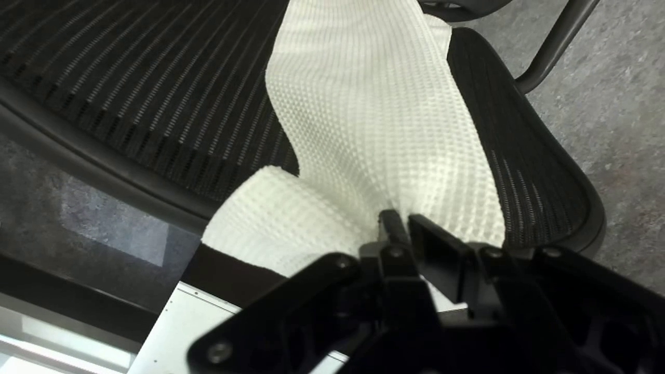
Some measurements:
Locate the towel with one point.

[364, 94]

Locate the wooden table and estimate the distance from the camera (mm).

Not found.

